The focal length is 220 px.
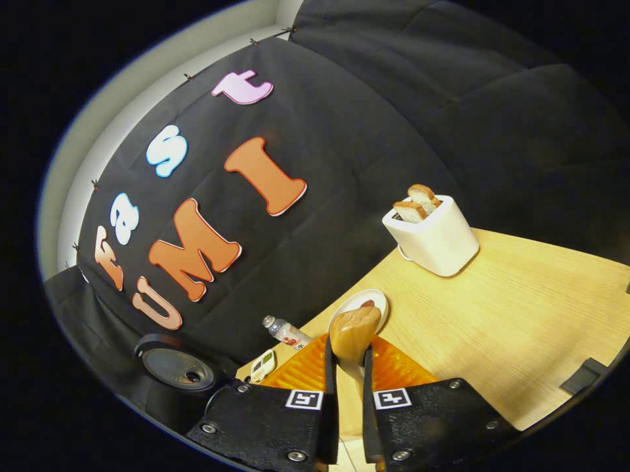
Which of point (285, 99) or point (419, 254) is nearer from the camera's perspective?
point (419, 254)

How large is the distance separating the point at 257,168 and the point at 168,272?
597 mm

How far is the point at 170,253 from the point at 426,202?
886 millimetres

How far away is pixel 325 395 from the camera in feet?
0.207

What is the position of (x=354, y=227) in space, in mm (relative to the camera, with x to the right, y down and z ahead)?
(139, -36, 726)

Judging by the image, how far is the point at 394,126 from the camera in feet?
2.116

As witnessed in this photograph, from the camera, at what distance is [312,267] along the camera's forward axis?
748mm

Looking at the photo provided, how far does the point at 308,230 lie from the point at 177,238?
0.515 meters

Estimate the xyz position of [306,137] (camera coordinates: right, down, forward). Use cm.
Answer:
(-4.2, -38.7, 65.7)

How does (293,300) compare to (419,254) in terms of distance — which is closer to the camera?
(419,254)

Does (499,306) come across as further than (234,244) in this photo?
No

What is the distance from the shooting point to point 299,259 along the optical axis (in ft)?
2.428

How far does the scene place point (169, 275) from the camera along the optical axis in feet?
2.345

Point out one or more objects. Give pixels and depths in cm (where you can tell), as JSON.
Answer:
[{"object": "wooden spoon", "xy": [354, 332], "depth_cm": 10.2}, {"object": "small plate", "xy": [377, 303]}, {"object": "little bottle", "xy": [284, 332], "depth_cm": 50.9}, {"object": "white toaster", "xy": [433, 240], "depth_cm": 36.5}]

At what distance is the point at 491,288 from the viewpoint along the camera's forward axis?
0.277 meters

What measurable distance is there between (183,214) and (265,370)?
73.6cm

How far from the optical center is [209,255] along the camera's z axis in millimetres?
712

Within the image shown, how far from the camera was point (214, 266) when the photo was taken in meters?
0.720
